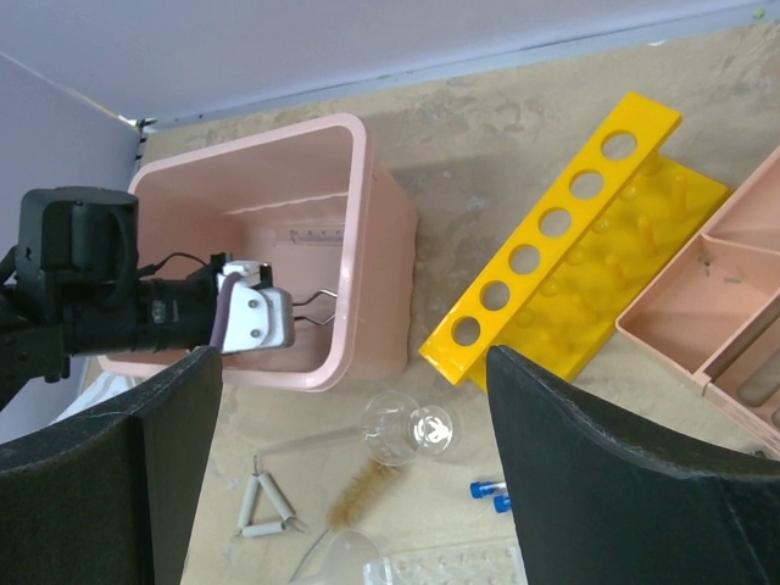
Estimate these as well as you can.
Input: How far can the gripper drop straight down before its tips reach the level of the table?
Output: 0.32 m
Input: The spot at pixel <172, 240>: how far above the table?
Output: 0.09 m
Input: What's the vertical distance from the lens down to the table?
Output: 0.44 m
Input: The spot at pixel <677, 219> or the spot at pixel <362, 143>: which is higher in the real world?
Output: the spot at pixel <362, 143>
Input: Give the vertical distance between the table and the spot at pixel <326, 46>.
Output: 0.05 m
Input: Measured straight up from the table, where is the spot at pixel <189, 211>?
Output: 0.09 m
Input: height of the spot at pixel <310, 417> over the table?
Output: 0.00 m
